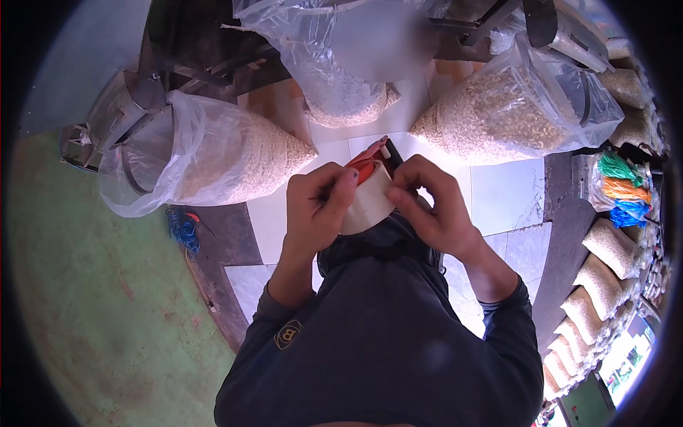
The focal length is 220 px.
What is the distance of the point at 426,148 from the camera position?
129.2cm

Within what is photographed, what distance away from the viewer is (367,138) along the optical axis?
1351 millimetres

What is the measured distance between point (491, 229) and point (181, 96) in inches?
78.25

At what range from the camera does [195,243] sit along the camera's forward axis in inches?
70.66

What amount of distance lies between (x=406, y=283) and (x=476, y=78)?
2.460ft

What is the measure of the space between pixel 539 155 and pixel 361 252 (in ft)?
2.314

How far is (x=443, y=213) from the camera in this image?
21.5cm

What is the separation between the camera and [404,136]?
1317mm

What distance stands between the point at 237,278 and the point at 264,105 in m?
1.556

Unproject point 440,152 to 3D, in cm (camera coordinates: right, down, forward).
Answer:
(62.4, -39.9, 127.4)

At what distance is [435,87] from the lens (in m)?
1.245

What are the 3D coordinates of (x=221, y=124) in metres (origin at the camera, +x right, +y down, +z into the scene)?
(-0.390, -0.288, 0.584)

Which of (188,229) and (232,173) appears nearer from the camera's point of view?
(232,173)

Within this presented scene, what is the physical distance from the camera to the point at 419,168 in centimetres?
22.0

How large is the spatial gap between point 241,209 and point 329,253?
1.395 meters

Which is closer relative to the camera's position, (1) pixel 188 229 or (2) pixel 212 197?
(2) pixel 212 197

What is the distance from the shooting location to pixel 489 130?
57.7 cm

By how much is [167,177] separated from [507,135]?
3.279 ft

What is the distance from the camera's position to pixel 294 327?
0.291 metres

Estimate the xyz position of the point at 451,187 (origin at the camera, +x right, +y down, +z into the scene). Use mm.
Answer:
(112, -28, 207)
